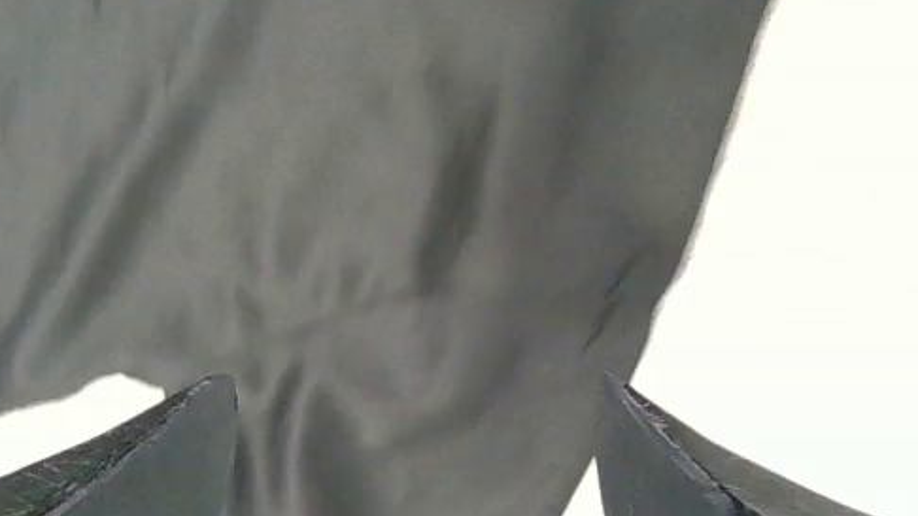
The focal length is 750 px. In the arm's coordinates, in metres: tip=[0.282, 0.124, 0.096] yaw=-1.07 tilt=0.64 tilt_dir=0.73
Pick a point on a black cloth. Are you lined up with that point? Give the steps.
Black cloth: at (350, 133)
Spot straight below the gripper: (473, 294)
Error right in the image ≈ -0.037 m
Error up in the image ≈ 0.049 m
Image right, in the arm's axes = (cos(yaw), sin(yaw)) = (cos(-1.07), sin(-1.07)) = (0.480, -0.877)
Image up, in the arm's axes = (-sin(yaw), cos(yaw)) = (0.877, 0.480)
Move = error right × image right + error up × image up = -0.037 × (0.480, -0.877) + 0.049 × (0.877, 0.480) = (0.025, 0.056) m
Target = tip + move = (0.282, 0.124) + (0.025, 0.056) = (0.307, 0.180) m
Distance to move = √(0.025² + 0.056²) = 0.061 m
Lined up (within 0.02 m)? 0.061 ≥ 0.02, so no
